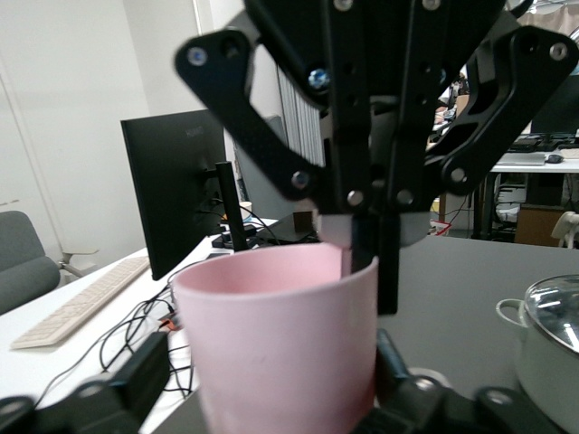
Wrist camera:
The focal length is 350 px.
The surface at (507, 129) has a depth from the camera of 12 cm.
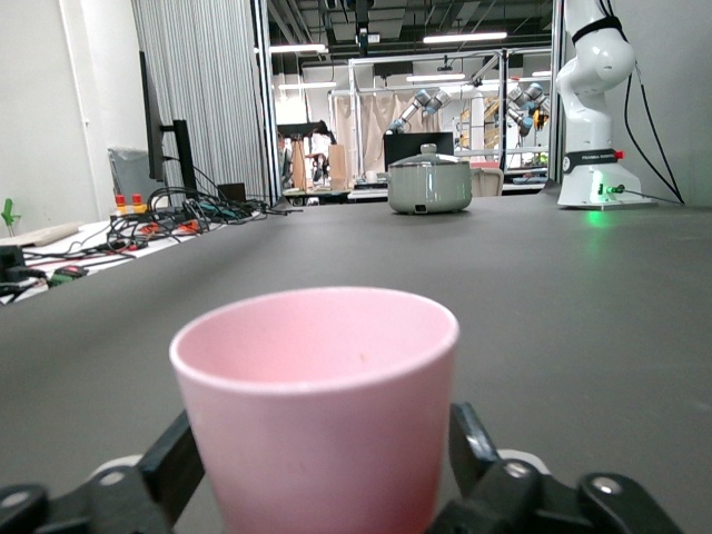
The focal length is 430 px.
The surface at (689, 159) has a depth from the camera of 101 cm.
